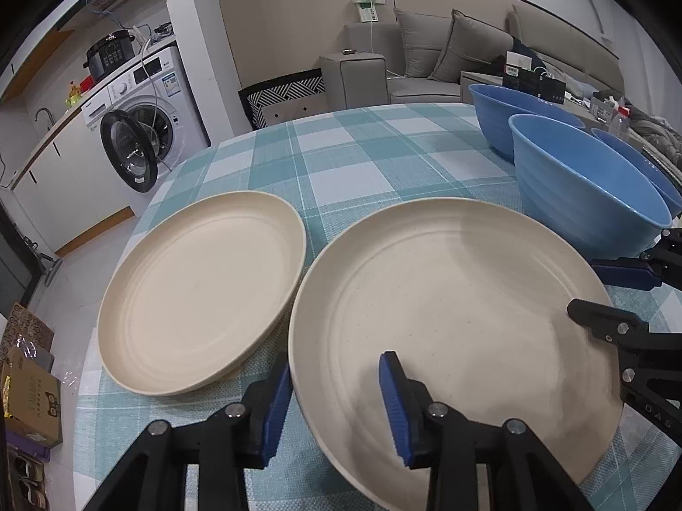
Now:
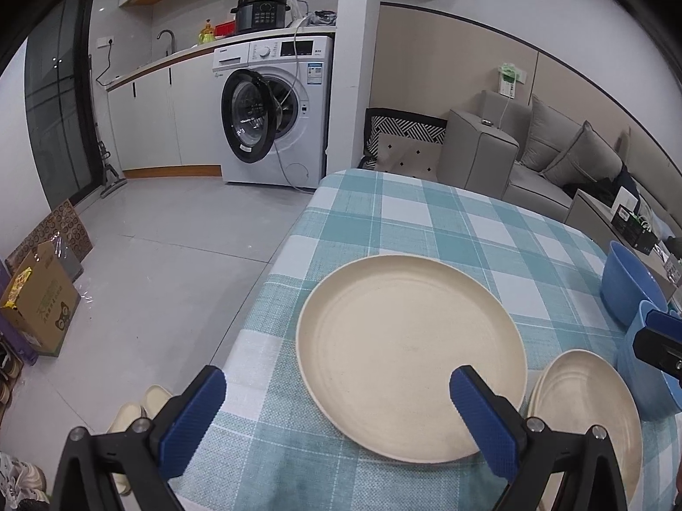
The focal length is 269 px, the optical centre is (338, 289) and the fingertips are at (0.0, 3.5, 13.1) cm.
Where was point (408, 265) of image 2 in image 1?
[192, 216]
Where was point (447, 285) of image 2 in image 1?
[230, 212]
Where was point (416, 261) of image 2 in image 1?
[201, 206]
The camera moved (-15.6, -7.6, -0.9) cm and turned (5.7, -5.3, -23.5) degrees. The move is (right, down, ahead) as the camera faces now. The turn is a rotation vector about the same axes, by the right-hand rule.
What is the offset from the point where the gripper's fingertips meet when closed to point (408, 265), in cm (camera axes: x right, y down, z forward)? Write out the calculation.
In image 1: (192, 216)
Lens distortion: too large to triangulate
Depth by eye: about 26.8 cm
Right of the camera: about 7.2 cm
Down from the camera: about -2.4 cm
Offset = (right, down, depth) - fingertips = (7.2, -2.4, 26.8) - (0.0, 3.5, 13.1) = (7.2, -5.9, 13.7) cm
Between the fingers? no
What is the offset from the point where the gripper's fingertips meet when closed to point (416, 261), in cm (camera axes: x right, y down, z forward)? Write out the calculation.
In image 1: (201, 206)
Lens distortion: too large to triangulate
Depth by eye: about 26.7 cm
Right of the camera: about 8.0 cm
Down from the camera: about -2.8 cm
Offset = (right, down, depth) - fingertips = (8.0, -2.8, 26.7) - (0.0, 3.5, 13.1) = (8.0, -6.3, 13.6) cm
Between the fingers? no
